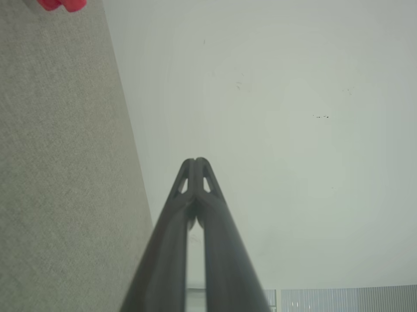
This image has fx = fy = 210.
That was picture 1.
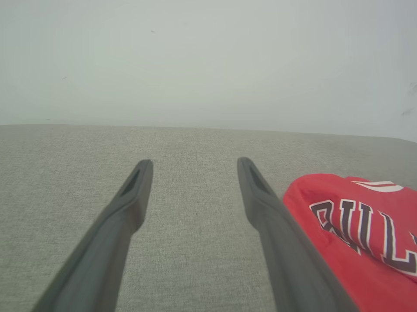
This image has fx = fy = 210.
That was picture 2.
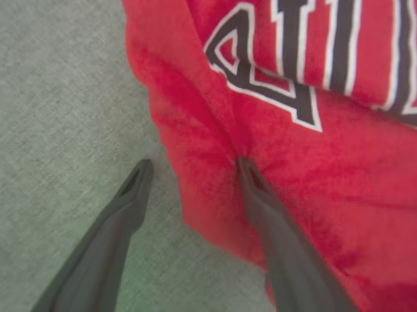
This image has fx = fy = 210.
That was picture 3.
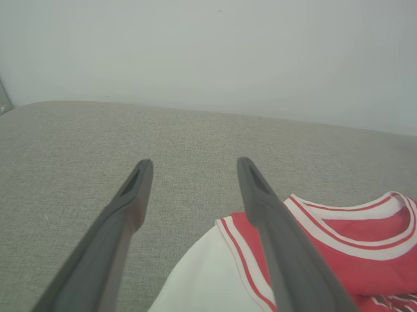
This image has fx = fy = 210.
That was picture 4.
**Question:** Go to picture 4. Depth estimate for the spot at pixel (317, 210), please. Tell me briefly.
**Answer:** 24.4 cm, roughly.

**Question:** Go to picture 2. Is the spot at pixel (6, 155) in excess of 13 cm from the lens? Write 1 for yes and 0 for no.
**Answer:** 1

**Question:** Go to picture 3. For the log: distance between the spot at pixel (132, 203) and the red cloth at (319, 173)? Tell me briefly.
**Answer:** That's roughly 8.0 cm.

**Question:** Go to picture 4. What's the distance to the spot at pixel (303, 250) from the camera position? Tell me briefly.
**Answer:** Close to 6.1 cm.

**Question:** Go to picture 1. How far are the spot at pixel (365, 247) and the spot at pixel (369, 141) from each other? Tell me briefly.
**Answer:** About 53.5 cm.

